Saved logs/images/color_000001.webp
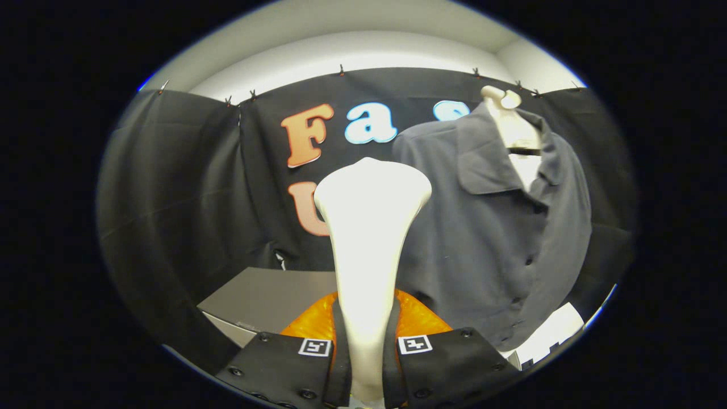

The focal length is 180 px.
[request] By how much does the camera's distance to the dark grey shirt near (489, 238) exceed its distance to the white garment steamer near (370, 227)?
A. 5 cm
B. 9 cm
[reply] B
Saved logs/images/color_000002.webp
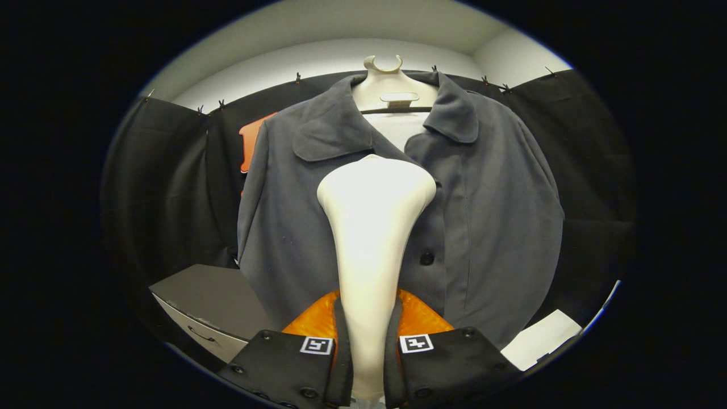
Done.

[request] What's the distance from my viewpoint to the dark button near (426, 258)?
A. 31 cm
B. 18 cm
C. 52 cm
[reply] B
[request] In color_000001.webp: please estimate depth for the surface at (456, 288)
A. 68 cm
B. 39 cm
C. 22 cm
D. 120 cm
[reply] C
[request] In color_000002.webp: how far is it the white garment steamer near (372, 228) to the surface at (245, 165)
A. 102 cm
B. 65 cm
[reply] A
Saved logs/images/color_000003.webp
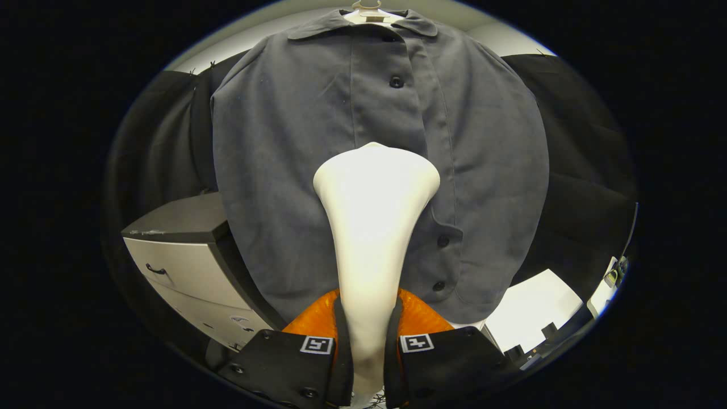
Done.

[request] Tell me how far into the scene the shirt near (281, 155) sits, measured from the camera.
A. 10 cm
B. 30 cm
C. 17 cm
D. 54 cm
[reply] C
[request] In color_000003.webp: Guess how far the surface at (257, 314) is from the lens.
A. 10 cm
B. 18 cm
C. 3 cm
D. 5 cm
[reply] B
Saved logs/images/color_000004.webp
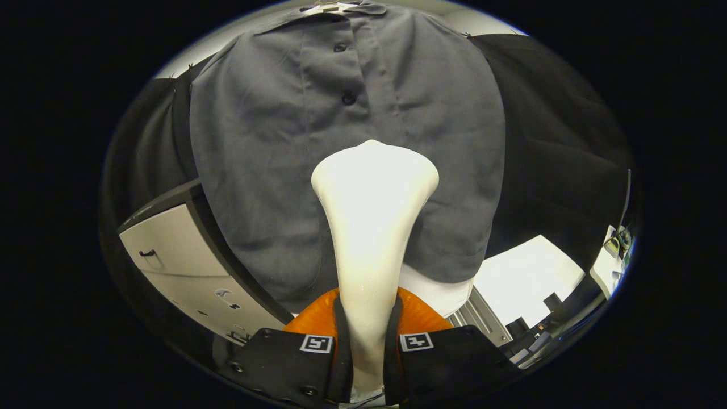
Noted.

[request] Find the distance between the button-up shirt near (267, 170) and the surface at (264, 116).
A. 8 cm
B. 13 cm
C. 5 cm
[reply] A
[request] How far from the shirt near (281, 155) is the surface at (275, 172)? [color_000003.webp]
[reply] 2 cm.
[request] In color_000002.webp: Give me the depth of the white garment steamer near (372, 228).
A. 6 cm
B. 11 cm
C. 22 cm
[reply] B
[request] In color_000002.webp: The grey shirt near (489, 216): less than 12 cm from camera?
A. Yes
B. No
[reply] B
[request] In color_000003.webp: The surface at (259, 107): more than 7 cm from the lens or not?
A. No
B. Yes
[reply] B
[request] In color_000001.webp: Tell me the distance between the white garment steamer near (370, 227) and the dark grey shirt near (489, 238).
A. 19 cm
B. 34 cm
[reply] A
